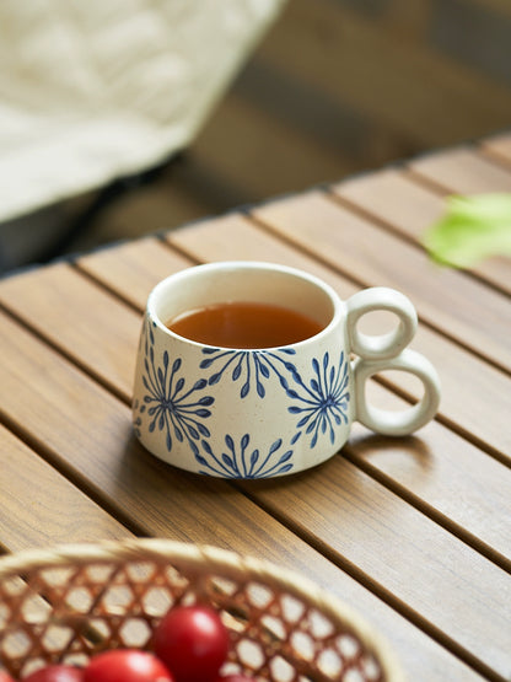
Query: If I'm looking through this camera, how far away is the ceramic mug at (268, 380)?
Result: 66.6 cm.
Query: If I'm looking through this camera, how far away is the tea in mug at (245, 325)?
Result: 71.8 cm.
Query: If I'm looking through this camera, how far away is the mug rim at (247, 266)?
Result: 72.5 cm.
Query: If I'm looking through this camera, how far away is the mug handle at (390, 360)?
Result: 71.2 cm.
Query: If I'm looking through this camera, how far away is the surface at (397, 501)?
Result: 69.4 cm.
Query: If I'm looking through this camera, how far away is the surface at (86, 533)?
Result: 67.0 cm.
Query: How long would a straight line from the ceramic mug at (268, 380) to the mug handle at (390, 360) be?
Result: 7.0 cm.
